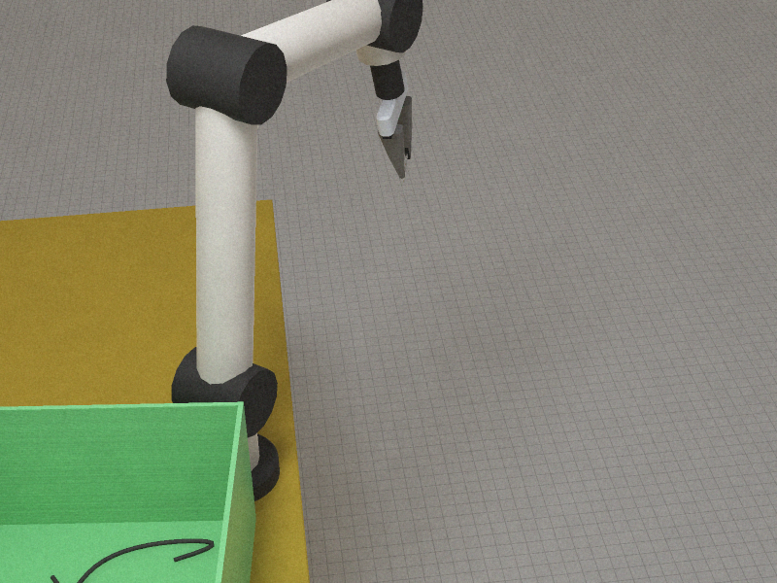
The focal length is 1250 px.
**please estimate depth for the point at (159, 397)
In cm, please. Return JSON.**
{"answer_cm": 203}

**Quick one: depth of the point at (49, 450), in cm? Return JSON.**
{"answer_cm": 172}

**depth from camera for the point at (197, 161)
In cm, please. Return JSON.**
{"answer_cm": 161}

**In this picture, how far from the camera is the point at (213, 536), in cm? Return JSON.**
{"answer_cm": 178}

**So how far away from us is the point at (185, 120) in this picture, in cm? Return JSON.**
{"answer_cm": 442}

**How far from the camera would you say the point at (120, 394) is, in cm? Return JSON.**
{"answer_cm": 204}

